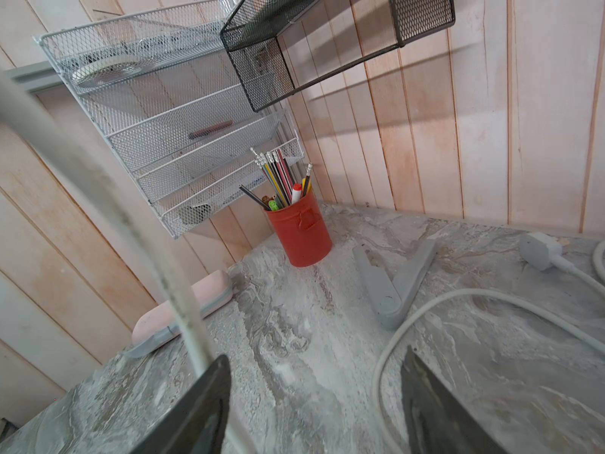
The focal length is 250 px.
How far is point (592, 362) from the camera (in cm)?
20.3
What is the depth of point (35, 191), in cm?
43.2
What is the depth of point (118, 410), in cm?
35.8
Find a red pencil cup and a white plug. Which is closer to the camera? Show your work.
Red pencil cup: pixel (298, 224), depth ~ 43.3 cm
White plug: pixel (540, 248), depth ~ 27.5 cm
Compare the depths: 27.5 < 43.3
Answer: white plug
